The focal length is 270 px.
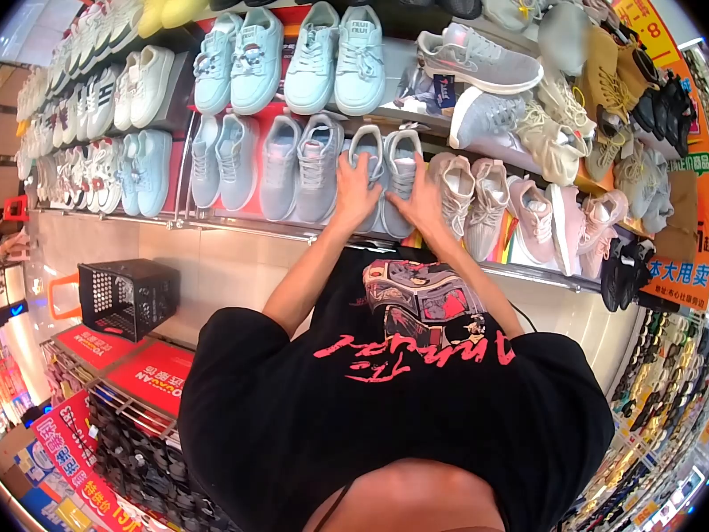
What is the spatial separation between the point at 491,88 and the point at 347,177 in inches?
12.60

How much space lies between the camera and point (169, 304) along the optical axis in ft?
4.536

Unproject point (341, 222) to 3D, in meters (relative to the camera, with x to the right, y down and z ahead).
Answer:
(-0.022, -0.075, 0.471)

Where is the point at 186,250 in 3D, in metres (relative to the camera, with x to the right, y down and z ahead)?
(-1.058, -0.096, 1.479)

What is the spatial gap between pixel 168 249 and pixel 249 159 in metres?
1.356

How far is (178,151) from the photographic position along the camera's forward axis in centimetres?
58.7

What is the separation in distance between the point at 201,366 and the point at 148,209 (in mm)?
595

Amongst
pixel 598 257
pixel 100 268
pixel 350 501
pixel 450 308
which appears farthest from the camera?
pixel 100 268

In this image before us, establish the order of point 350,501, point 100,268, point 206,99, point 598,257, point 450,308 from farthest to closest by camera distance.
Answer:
point 100,268 → point 598,257 → point 206,99 → point 450,308 → point 350,501

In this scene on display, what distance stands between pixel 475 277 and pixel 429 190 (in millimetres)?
187

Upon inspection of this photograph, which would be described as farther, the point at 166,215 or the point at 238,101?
the point at 166,215

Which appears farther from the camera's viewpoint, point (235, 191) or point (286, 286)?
point (235, 191)

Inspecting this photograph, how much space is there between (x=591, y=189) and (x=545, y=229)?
22.1cm

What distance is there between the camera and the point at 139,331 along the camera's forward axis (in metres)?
1.086

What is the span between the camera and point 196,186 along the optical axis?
1.841 ft

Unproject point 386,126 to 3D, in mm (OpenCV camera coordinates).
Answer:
(73, -313, 552)

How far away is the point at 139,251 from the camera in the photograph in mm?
1479

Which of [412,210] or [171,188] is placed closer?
[412,210]

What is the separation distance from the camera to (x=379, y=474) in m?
0.142

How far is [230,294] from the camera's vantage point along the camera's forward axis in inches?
65.27

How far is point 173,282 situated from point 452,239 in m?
1.636

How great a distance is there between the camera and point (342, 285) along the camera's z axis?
17.27 inches

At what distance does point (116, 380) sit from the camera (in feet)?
2.994
